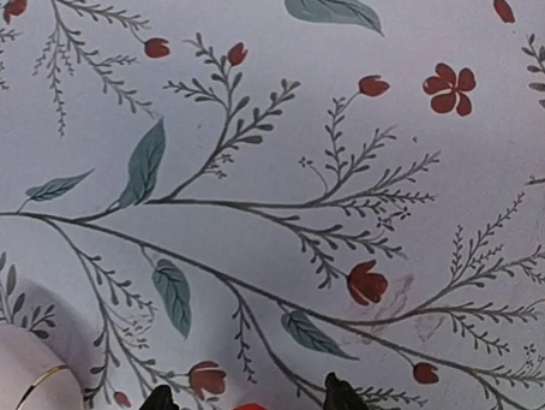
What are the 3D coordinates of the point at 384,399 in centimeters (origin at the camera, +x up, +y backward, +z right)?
(-5.4, -10.3, 3.2)

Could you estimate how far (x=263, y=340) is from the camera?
0.110 meters

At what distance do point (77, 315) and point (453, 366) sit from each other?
0.115m

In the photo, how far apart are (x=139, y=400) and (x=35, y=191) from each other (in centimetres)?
7.8

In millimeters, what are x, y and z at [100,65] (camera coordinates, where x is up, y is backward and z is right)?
(48, -126, -59)

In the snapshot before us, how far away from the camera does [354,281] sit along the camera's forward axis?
10.8cm

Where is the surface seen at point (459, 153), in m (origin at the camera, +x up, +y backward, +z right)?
(0.014, -0.107, 0.053)

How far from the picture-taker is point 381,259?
0.352 feet

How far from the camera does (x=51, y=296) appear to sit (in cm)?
12.1

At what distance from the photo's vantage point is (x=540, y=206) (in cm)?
10.1

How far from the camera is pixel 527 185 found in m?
0.103

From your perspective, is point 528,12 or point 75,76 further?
point 75,76

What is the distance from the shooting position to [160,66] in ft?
0.401

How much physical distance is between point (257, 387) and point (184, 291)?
0.035m

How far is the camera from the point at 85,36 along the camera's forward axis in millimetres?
128

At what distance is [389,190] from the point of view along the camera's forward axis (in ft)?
0.356

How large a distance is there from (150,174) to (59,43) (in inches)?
2.65

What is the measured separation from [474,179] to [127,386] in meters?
0.120

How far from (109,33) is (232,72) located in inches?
1.96
